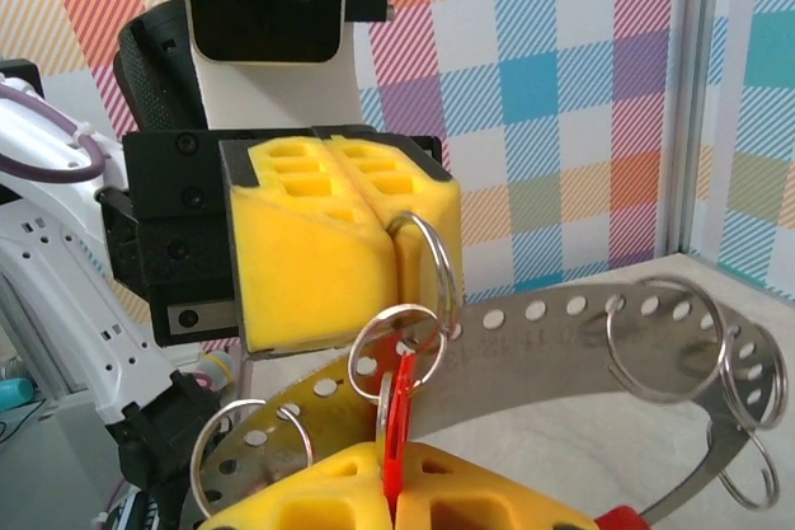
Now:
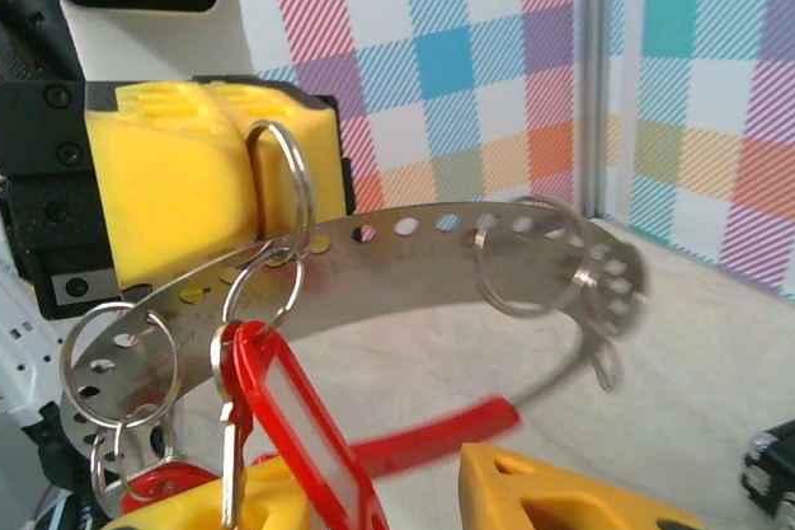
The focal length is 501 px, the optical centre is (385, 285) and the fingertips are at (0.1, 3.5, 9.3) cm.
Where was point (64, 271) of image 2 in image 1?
[178, 302]
